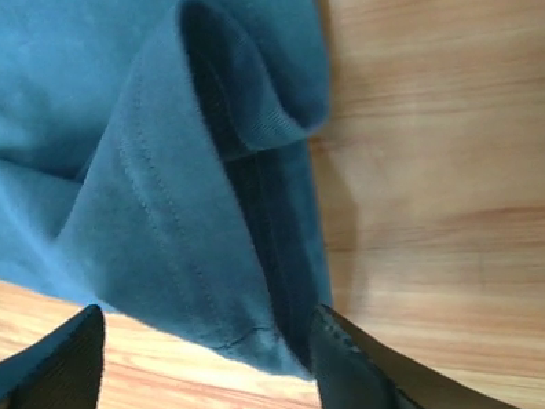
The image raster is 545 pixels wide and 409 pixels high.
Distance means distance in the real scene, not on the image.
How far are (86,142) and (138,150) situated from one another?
49 millimetres

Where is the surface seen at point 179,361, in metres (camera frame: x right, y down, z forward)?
(-0.042, 0.072, 0.237)

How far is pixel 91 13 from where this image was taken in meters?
0.14

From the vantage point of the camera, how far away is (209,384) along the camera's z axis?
238 millimetres

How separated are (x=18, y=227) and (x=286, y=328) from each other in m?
0.11

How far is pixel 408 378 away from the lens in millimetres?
91

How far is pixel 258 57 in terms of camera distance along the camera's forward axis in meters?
0.12

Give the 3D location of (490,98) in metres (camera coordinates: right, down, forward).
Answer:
(0.046, -0.022, 0.119)

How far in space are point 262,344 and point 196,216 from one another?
4.7cm

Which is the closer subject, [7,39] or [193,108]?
[193,108]

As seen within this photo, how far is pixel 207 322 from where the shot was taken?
15.3 cm

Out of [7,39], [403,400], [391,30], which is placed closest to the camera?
[403,400]

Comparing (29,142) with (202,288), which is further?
(29,142)

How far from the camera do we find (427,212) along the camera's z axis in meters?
0.14

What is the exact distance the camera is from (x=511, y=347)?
0.513 ft

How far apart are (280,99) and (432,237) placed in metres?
0.06

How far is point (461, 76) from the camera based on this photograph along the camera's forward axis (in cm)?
11.9

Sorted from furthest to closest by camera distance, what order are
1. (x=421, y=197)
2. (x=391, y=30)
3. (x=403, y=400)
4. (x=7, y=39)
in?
(x=7, y=39)
(x=421, y=197)
(x=391, y=30)
(x=403, y=400)

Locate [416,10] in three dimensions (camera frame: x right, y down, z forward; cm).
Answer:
(2.9, -3.9, 11.5)

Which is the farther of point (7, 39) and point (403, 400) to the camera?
point (7, 39)

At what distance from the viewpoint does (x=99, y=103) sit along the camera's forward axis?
0.533ft

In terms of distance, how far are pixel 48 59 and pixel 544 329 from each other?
0.16m

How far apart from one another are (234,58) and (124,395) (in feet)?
0.73
